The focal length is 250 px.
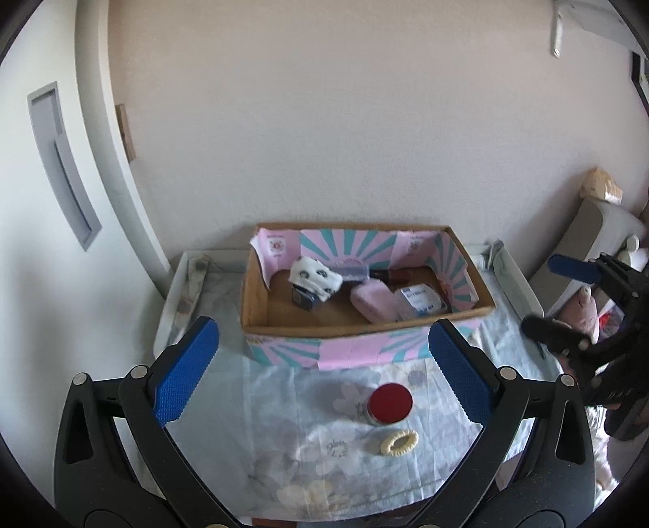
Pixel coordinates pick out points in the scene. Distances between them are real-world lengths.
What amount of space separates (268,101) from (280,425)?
41.9 cm

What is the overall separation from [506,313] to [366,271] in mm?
303

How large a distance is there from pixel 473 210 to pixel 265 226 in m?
0.359

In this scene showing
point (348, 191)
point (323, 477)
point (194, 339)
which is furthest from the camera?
point (348, 191)

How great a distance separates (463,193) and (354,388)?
1.142ft

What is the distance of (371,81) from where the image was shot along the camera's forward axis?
246 millimetres

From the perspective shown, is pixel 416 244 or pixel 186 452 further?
pixel 416 244

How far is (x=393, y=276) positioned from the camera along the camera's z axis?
0.421 metres

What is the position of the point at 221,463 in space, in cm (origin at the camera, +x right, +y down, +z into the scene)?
(-13.4, 25.5, 23.3)

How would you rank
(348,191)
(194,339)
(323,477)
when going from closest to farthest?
(194,339)
(323,477)
(348,191)

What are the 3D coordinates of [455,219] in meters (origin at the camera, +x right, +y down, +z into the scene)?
(0.233, -0.088, 0.385)

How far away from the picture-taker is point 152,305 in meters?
0.398

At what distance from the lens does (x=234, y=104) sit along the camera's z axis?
0.249 metres

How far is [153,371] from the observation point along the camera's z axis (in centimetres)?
6.7

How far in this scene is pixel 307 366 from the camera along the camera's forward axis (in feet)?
1.078

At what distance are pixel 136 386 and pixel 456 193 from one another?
43.6 centimetres

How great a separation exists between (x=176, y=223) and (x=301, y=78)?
291 millimetres

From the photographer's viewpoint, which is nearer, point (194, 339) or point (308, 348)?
point (194, 339)

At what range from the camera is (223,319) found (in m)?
0.391

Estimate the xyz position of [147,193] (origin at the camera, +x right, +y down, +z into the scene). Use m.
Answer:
(-0.275, -0.119, 0.306)

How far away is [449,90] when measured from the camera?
243 mm

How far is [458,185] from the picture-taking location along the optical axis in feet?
1.117
